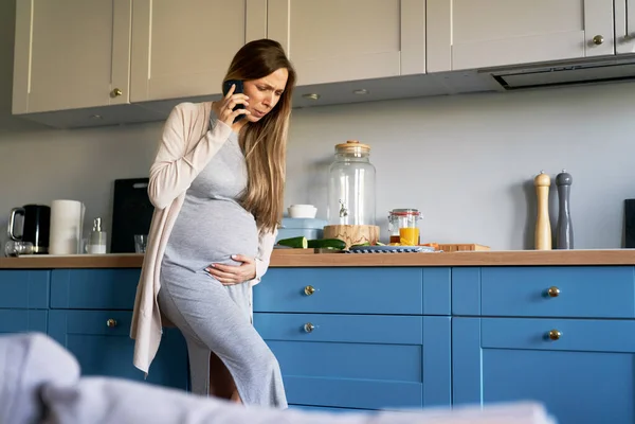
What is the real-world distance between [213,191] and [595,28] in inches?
50.5

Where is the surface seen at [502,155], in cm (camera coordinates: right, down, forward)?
(68, -21, 291)

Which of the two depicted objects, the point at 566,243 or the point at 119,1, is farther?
the point at 119,1

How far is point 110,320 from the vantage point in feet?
9.27

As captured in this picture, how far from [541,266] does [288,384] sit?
2.89 feet

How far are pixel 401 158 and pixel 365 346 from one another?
890mm

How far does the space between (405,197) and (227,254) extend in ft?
3.04

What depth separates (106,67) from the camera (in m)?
3.23

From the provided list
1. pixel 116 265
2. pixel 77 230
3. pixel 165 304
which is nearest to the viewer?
pixel 165 304

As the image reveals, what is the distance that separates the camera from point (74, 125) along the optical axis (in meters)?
3.65

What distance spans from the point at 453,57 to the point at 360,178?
2.10 feet

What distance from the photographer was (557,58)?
8.21 ft

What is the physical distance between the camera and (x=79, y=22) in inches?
131

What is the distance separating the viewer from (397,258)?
7.98 feet

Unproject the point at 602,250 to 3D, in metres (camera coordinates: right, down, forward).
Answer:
(0.80, 0.11, 2.22)

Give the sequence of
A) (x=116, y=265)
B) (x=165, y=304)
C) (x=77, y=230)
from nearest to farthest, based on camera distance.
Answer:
(x=165, y=304)
(x=116, y=265)
(x=77, y=230)

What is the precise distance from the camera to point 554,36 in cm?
252

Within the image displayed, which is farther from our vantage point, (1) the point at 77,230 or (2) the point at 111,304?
(1) the point at 77,230

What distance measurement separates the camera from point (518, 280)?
2.30 m

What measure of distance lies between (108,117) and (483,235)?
1.68 m

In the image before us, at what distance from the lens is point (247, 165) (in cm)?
247

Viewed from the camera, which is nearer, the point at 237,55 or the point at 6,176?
the point at 237,55

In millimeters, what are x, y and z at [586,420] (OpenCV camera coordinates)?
(750, 579, 2205)
